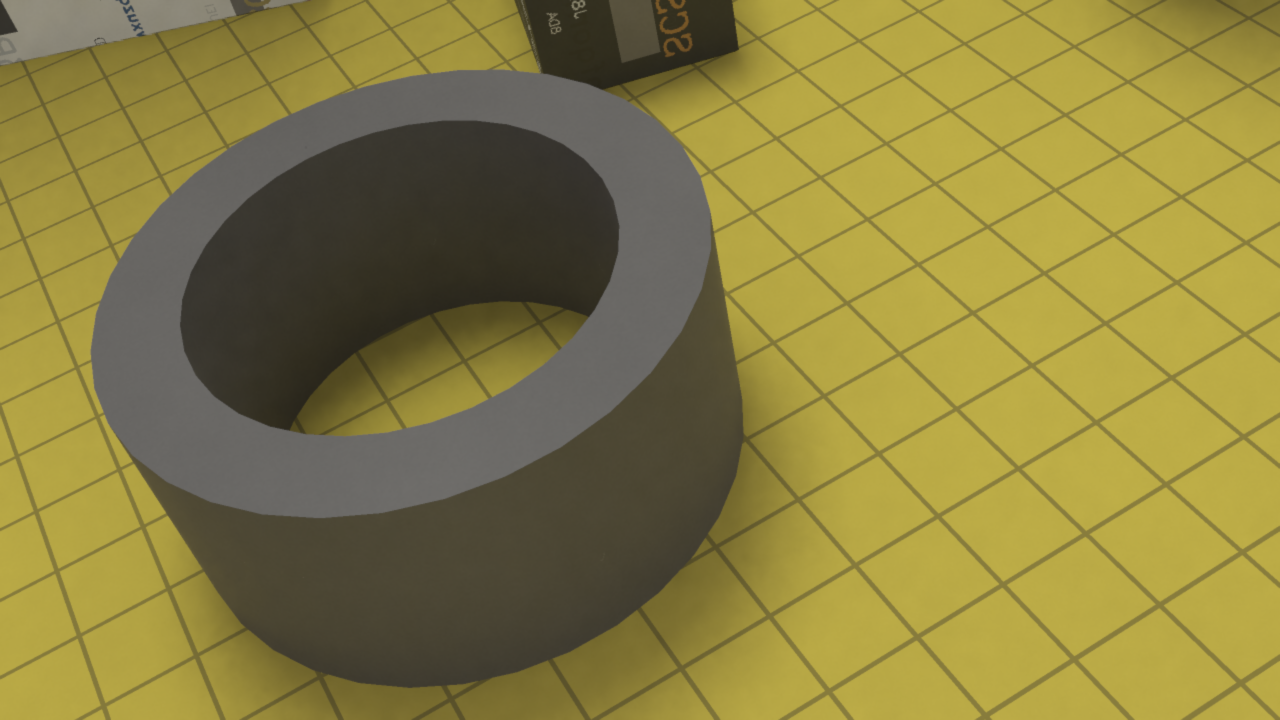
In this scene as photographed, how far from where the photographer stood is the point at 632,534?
0.243 metres

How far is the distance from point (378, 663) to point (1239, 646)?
13.8 centimetres

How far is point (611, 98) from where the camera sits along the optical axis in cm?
27.5

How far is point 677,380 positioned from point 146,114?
20.8cm

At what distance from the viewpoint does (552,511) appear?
0.746 ft

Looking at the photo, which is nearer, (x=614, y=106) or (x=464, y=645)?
(x=464, y=645)

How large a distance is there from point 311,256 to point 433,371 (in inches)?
1.33

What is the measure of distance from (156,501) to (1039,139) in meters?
0.197

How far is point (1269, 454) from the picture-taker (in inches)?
10.09

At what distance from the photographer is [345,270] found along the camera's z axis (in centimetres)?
29.7

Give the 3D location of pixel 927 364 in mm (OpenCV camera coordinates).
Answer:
(54, 1, 282)

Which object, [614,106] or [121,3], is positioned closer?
[614,106]

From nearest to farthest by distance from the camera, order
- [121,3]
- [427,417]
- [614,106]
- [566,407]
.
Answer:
[566,407] → [614,106] → [427,417] → [121,3]

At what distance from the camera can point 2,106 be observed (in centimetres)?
39.5

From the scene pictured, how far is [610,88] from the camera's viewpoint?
35.7 cm

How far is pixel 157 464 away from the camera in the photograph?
0.230 meters

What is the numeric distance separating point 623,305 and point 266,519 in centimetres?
6.4

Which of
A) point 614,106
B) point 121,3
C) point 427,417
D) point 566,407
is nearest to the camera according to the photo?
point 566,407

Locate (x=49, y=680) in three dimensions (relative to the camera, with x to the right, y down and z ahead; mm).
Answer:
(-105, 57, 266)

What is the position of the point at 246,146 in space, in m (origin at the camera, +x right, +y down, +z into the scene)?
(-0.074, -0.040, 0.283)

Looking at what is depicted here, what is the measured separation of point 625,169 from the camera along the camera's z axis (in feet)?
0.854
